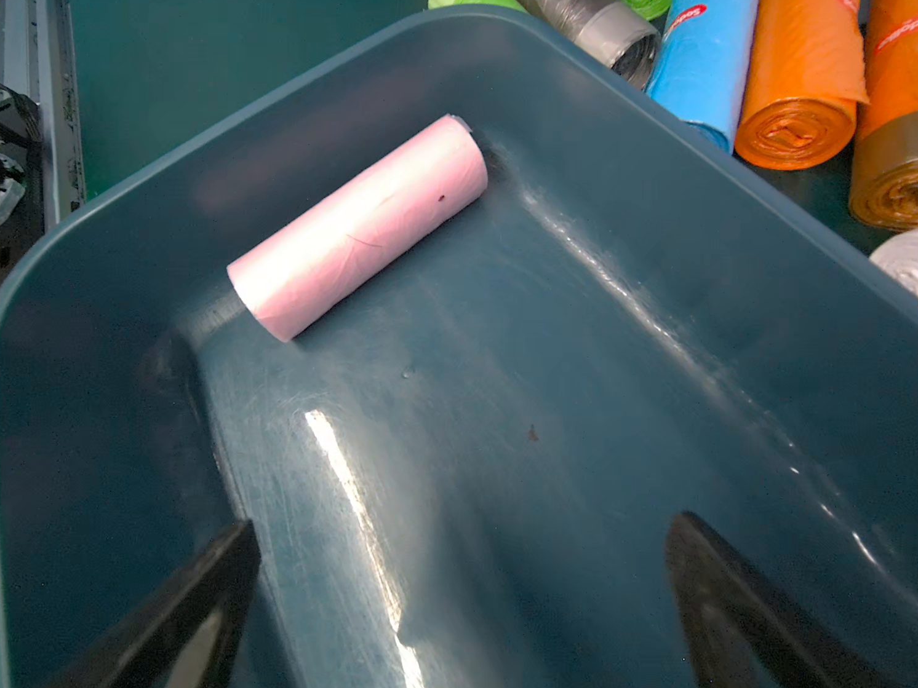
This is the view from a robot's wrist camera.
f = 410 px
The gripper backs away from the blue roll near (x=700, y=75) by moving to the left.
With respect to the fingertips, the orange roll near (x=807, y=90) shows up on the right side of the frame.
